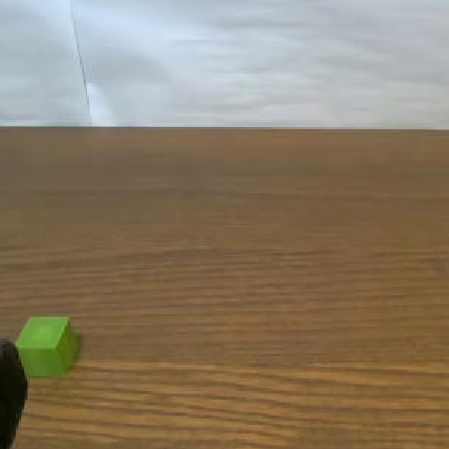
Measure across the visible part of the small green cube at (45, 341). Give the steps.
True size ≈ 3.5 cm
Opposite edges: (45, 317), (45, 375)
Size in the image = 375 − 317 = 58 px
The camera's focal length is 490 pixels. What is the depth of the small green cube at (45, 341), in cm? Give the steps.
Depth = focal length × true size ÷ size in the image = 490 × 3.5 ÷ 58 = 29.6 cm
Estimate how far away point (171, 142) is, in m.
0.593
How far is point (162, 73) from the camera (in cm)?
60.0
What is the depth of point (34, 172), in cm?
53.1
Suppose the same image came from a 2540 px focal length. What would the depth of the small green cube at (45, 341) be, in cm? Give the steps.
Depth = focal length × true size ÷ size in the image = 2540 × 3.5 ÷ 58 = 153.3 cm
